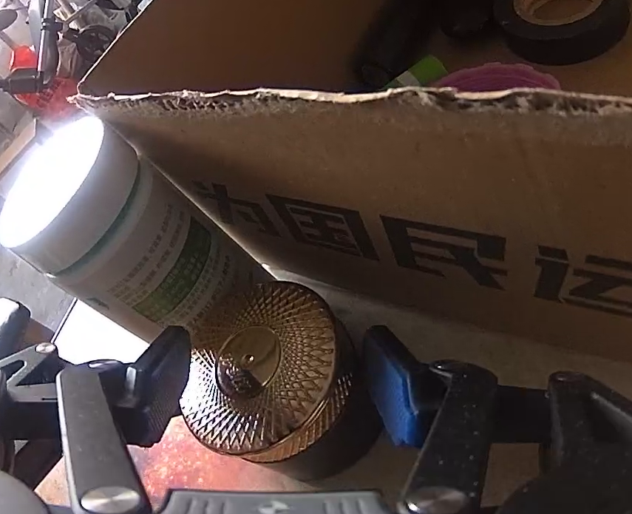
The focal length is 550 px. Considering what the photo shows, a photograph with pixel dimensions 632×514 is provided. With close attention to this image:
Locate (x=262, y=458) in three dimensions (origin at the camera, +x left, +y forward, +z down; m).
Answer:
(0.013, 0.136, 0.052)

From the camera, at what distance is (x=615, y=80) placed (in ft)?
0.656

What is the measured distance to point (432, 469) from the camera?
6.8 centimetres

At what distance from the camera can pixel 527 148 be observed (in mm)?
82

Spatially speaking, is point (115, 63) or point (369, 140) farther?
point (115, 63)

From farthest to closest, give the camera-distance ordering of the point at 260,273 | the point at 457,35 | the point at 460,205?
the point at 457,35 → the point at 260,273 → the point at 460,205

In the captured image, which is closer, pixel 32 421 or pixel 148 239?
pixel 32 421

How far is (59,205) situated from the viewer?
0.479 feet

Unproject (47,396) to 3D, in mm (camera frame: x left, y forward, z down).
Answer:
(49, 92, 27)

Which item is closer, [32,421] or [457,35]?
[32,421]

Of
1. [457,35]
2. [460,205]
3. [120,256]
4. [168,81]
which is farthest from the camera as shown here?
[457,35]

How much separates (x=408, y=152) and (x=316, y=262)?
10.4cm

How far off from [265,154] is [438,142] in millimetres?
52

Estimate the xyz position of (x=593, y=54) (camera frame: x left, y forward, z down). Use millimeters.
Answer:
(-124, 210, -85)

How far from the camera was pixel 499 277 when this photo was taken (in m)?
0.134

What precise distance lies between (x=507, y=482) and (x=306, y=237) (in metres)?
0.097

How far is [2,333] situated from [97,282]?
387 mm

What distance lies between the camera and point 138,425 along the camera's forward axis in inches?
4.02

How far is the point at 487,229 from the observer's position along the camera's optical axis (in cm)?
11.3

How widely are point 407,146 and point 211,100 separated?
0.048 meters

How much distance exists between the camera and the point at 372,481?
15.6 centimetres

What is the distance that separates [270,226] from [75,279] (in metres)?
0.066

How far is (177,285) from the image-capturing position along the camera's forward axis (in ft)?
0.578
